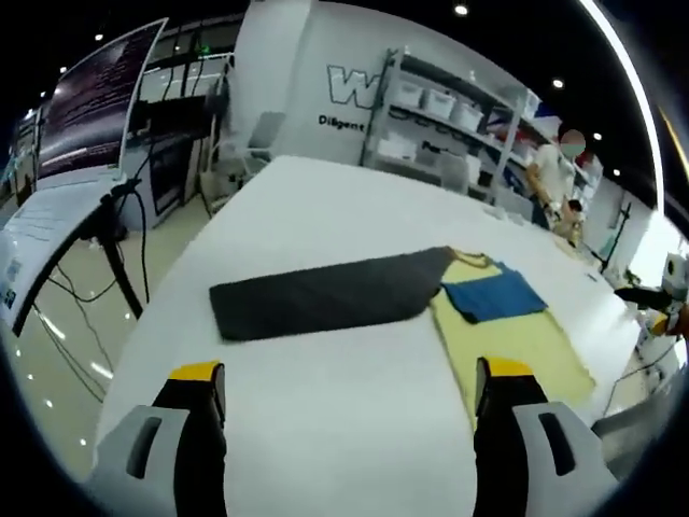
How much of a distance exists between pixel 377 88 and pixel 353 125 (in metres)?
0.542

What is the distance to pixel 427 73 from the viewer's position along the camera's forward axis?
1790mm

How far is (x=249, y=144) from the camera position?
1.862m

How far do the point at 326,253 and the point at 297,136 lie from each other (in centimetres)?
241.2

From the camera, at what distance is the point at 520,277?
1.521ft

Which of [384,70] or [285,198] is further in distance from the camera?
[384,70]

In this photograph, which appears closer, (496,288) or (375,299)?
(375,299)

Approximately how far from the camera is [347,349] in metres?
0.232

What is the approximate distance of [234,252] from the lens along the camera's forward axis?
0.321m

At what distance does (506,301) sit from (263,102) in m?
2.434

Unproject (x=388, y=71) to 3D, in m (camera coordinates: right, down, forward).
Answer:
(0.424, -2.051, 1.873)

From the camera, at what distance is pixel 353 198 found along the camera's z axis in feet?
2.052

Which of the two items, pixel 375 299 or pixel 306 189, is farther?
pixel 306 189

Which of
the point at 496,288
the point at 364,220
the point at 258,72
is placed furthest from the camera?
the point at 258,72

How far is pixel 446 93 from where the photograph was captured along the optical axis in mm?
2103

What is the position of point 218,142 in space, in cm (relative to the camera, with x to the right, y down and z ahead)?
(-133.2, -116.7, 182.2)

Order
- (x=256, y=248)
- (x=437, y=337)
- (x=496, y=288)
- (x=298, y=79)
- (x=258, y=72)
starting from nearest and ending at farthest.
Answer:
(x=437, y=337) < (x=256, y=248) < (x=496, y=288) < (x=258, y=72) < (x=298, y=79)

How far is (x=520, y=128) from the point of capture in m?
2.118

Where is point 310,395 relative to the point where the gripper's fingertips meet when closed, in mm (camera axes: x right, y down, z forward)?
(-33, 75, 55)

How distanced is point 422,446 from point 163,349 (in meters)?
0.272

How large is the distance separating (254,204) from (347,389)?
429mm

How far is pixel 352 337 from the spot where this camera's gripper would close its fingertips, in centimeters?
12.9

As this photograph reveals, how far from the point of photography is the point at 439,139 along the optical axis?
8.109ft

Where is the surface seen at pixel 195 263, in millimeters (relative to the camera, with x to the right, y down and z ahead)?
(-225, 8, 279)

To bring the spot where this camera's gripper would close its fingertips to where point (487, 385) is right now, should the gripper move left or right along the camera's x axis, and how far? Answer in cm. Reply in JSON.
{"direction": "right", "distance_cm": 5.9}

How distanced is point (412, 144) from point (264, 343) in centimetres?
250.6

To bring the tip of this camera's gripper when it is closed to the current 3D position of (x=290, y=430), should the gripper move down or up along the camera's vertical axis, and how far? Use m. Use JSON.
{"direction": "down", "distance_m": 0.094}
